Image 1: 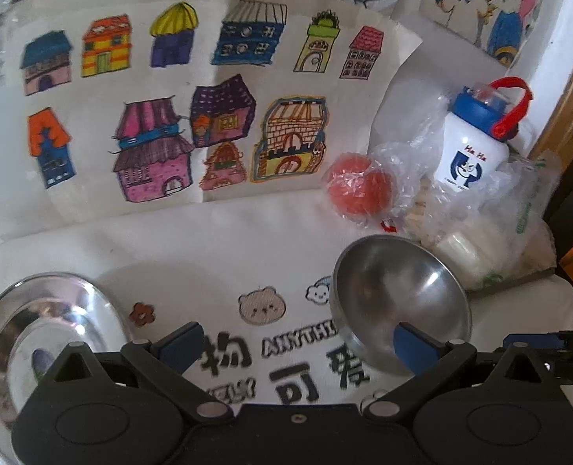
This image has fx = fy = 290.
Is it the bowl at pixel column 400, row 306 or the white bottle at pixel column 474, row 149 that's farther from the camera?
white bottle

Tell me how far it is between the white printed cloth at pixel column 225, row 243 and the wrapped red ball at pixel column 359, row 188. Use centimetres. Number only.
14.1

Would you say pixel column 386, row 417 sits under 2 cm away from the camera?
no

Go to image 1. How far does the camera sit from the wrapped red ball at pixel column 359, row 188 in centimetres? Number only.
28.6

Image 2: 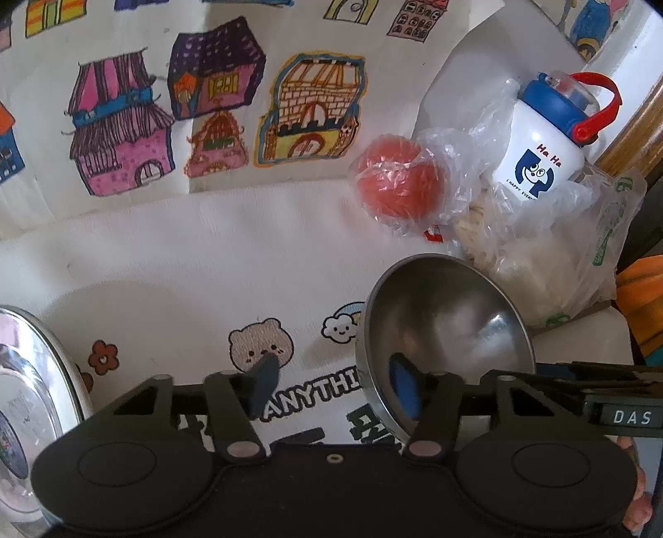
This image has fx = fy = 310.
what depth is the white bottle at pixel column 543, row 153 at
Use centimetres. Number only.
22.5

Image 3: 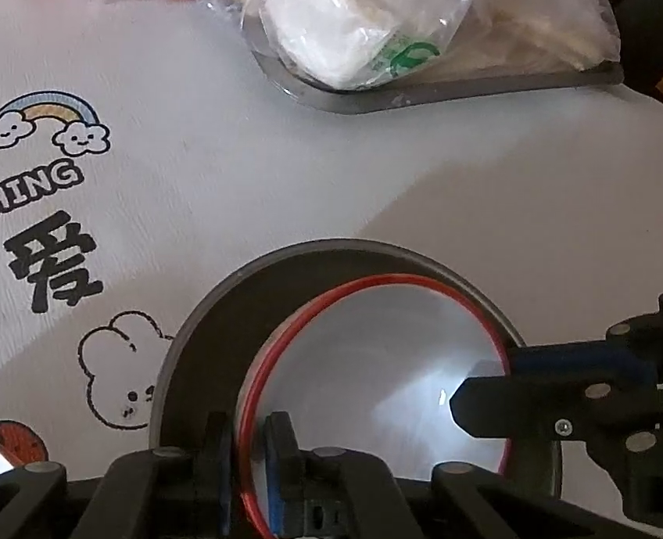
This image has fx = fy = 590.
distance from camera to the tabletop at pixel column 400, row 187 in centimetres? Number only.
27.1

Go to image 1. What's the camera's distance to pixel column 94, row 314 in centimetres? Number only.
17.4

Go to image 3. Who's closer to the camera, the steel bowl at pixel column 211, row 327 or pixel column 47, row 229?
steel bowl at pixel column 211, row 327

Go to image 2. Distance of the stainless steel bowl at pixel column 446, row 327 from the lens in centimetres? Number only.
19.1

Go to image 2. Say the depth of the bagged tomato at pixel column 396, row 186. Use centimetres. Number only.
22.0

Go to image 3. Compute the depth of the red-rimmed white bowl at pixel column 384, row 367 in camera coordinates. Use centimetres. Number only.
16.9

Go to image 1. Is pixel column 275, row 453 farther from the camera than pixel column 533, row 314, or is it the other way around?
pixel column 533, row 314

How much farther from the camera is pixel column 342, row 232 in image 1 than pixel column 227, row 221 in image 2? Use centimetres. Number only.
9.5

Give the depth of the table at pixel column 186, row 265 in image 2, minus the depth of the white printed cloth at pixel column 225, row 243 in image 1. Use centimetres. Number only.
-8.4

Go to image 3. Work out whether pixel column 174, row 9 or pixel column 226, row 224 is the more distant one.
pixel column 174, row 9

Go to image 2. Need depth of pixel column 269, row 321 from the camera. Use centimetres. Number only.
18.8

